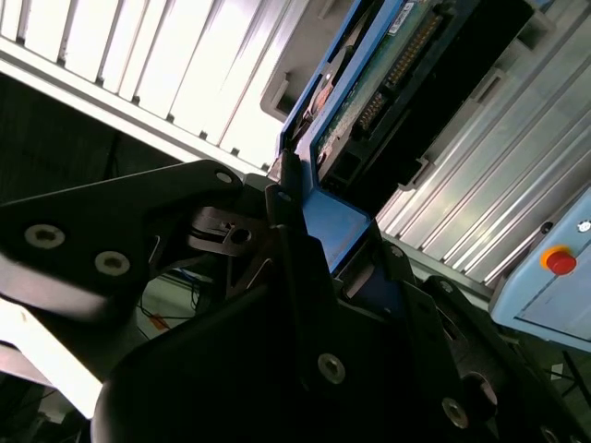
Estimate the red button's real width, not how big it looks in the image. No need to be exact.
3 cm
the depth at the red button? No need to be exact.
44 cm
